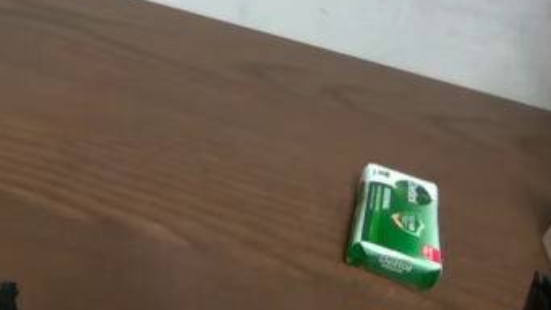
The width across the green packet at (392, 242) works out to 55mm.
The camera's distance to the green packet at (392, 242) comes out to 331mm.
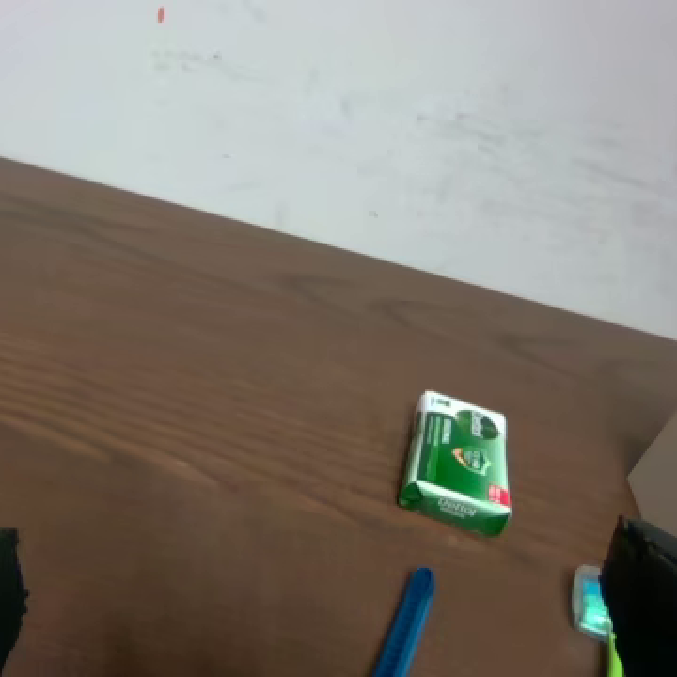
The width across the soap bar at (454, 482) works out to 56mm.
The camera's distance to the soap bar at (454, 482) comes out to 331mm.
